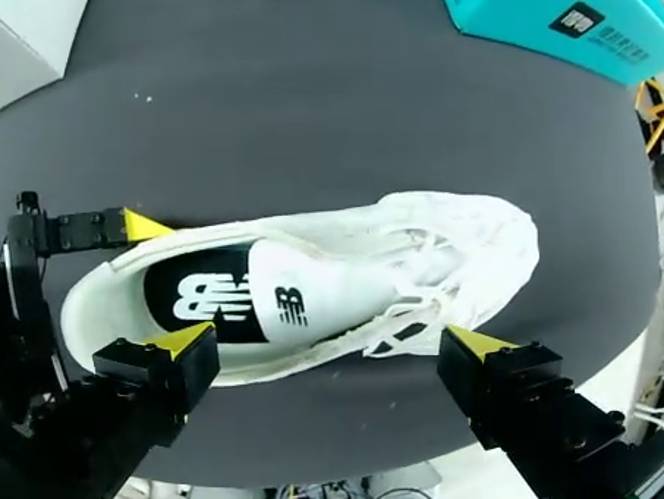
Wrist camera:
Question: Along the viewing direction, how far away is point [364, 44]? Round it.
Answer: about 0.22m

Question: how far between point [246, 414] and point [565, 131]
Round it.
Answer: about 0.42m

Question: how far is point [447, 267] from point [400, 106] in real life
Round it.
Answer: about 0.14m

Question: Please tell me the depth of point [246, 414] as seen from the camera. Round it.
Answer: about 0.21m

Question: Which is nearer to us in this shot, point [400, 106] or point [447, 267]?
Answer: point [447, 267]

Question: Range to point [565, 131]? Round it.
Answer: about 0.25m

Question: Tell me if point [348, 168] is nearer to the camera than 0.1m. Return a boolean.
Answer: false

